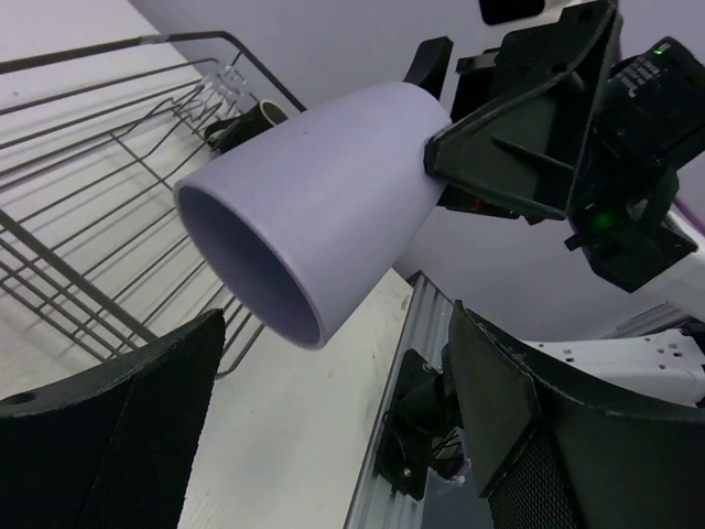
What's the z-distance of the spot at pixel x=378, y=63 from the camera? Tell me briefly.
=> From the lens, the spot at pixel x=378, y=63 is about 63.8 centimetres away.
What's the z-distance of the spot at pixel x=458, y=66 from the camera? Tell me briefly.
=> From the lens, the spot at pixel x=458, y=66 is about 26.0 centimetres away.
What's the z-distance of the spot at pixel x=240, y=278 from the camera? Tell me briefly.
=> From the lens, the spot at pixel x=240, y=278 is about 17.3 centimetres away.
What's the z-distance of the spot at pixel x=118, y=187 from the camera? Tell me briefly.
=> From the lens, the spot at pixel x=118, y=187 is about 43.7 centimetres away.
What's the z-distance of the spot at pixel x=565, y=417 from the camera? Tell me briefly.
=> From the lens, the spot at pixel x=565, y=417 is about 7.1 centimetres away.
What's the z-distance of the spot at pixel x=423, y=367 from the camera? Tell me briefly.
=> From the lens, the spot at pixel x=423, y=367 is about 62.7 centimetres away.
